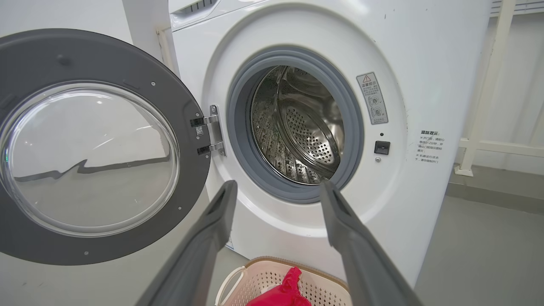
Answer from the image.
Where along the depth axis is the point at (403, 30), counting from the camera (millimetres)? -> About 264 millimetres.
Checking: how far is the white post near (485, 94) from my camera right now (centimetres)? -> About 85.5 centimetres.
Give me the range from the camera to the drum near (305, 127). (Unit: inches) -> About 31.7 inches.
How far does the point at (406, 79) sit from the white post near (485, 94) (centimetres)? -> About 95.6 centimetres.
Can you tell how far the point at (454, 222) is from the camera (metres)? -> About 0.847 metres.
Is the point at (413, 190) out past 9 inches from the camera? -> Yes.
